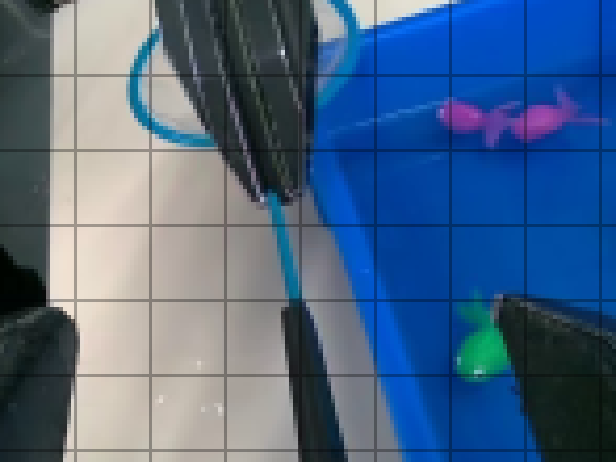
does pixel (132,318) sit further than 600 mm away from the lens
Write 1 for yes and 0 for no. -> 0
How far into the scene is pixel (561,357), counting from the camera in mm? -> 84 mm
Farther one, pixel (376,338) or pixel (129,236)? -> pixel (129,236)
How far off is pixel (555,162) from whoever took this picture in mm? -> 297 mm
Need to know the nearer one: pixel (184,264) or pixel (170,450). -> pixel (170,450)
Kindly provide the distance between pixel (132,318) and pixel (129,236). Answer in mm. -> 59 mm
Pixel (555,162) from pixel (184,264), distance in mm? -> 188 mm
